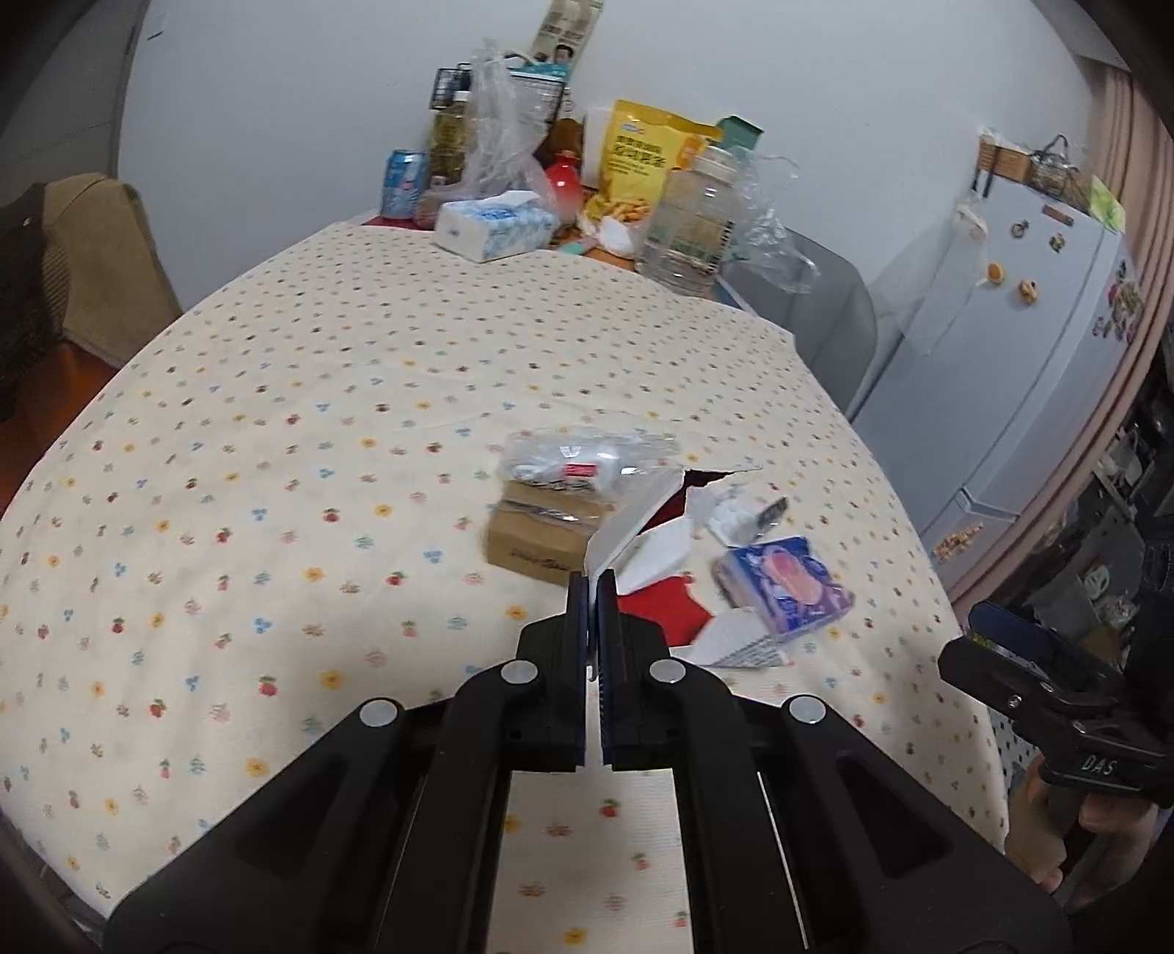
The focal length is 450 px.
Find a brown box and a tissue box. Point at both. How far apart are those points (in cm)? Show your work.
Brown box: pixel (532, 544), depth ~ 18.4 cm
Tissue box: pixel (483, 230), depth ~ 45.3 cm
Gap in the image plane ~ 32.0 cm
Depth gap = 45.3 - 18.4 = 26.9 cm
Total distance = sqrt(gap in the image plane**2 + depth gap**2) = sqrt(32.0**2 + 26.9**2) = 41.8 cm
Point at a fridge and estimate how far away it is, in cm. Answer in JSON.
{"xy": [955, 459], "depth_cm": 90.3}
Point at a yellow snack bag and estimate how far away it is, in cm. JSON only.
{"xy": [646, 144], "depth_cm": 65.6}
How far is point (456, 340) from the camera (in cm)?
33.1
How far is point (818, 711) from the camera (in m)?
0.06
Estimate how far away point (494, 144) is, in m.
0.55
